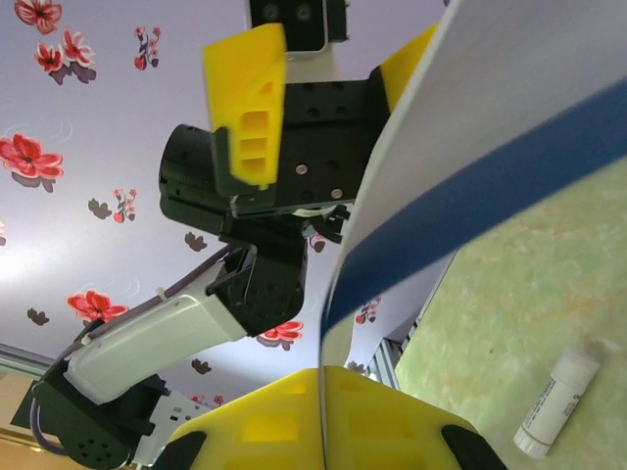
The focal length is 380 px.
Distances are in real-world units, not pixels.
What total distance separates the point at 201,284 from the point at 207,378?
54.9cm

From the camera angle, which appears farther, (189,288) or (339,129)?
(189,288)

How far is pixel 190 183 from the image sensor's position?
0.263 m

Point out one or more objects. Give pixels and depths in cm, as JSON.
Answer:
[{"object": "paper", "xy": [321, 377], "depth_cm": 8.3}]

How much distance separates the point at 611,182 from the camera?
1.190 feet

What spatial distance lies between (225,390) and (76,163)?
52.4cm

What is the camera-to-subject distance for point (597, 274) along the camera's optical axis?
1.125 ft

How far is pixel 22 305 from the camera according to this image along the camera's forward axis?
73.4cm

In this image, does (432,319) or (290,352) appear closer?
(432,319)

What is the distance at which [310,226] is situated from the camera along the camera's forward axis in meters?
0.270

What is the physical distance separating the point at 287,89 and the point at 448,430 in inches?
7.09

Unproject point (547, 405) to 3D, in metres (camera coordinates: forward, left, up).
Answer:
(0.317, -0.194, -0.143)

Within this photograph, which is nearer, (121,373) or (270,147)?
(270,147)

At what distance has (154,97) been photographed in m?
0.620

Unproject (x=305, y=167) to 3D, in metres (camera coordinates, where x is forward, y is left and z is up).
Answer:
(0.194, 0.006, 0.034)

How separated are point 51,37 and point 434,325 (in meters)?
0.749

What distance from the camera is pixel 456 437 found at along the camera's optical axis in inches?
2.37

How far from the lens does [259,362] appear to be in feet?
2.567
